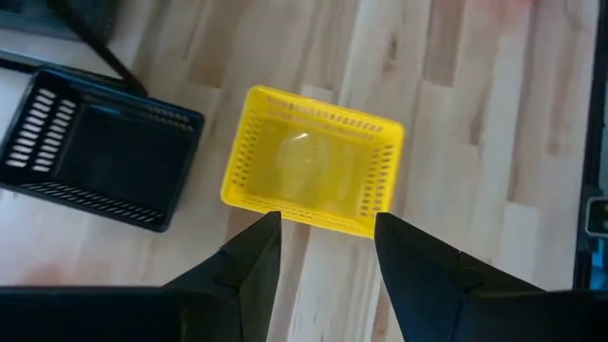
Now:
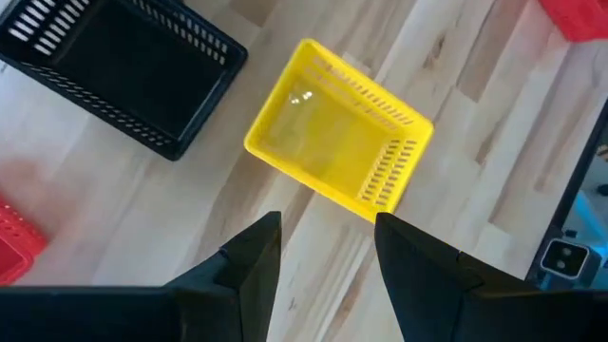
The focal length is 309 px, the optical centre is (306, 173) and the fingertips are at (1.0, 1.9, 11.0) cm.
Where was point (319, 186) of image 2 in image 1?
[312, 218]
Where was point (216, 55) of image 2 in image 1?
[183, 126]
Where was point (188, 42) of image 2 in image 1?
[158, 122]
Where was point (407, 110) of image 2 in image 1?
[372, 119]
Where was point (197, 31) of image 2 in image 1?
[159, 112]
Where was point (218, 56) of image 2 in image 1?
[185, 126]
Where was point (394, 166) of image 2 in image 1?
[380, 175]
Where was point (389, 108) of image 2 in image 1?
[355, 122]
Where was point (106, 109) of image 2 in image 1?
[99, 203]
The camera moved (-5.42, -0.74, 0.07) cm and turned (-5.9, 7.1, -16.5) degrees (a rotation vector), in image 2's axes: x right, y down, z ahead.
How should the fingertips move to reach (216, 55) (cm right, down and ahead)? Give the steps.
Match in image 1: (183, 126)
Lens distortion: small
Corrected for the turn = (183, 126) rotated by (5.9, -7.1, 16.5) degrees = (158, 47)
Parallax in x = 158 - 216 = -58 px
Pixels from centre = 158 - 306 = -148 px
Depth = (focal length * move right - pixels from centre * move ahead) / parallax = (309 * (-5.42) - (-148) * 0.07) / (-58) = (-1674.78 - (-10.36)) / (-58) = -1664.42 / (-58) = 28.7 cm
Right of the camera ≈ -8.4 cm
Down from the camera ≈ -11.1 cm
Offset = (right, down, depth) - fingertips = (-8.4, -11.1, 28.7) - (1.0, 1.9, 11.0) = (-9.4, -13.0, 17.7) cm
Between the fingers? no
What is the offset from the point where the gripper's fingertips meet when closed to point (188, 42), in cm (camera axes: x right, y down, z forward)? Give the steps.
Match in image 1: (158, 122)
Lens distortion: small
Corrected for the turn = (158, 122) rotated by (5.9, -7.1, 16.5) degrees = (131, 34)
Parallax in x = 131 - 188 = -57 px
Pixels from centre = 131 - 306 = -175 px
Depth = (focal length * move right - pixels from centre * move ahead) / parallax = (309 * (-5.42) - (-175) * 0.07) / (-57) = (-1674.78 - (-12.25)) / (-57) = -1662.53 / (-57) = 29.2 cm
Right of the camera ≈ -11.2 cm
Down from the camera ≈ -12.5 cm
Offset = (right, down, depth) - fingertips = (-11.2, -12.5, 29.2) - (1.0, 1.9, 11.0) = (-12.2, -14.4, 18.2) cm
Between the fingers? no
